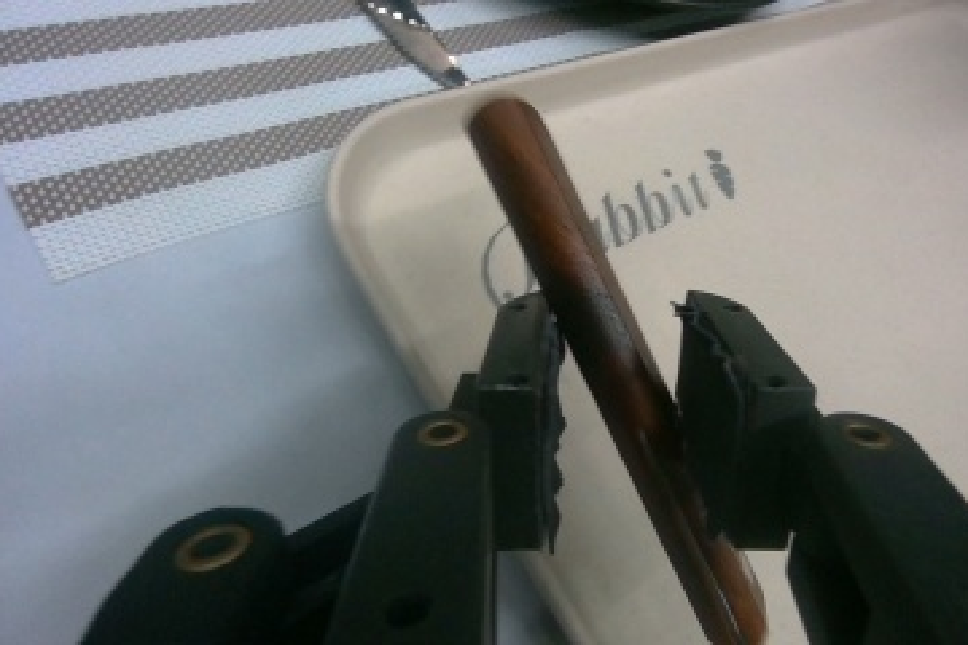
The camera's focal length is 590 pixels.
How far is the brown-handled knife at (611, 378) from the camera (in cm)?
9.7
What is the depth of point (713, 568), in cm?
9.2
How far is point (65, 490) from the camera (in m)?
0.106
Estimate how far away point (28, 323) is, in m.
0.116
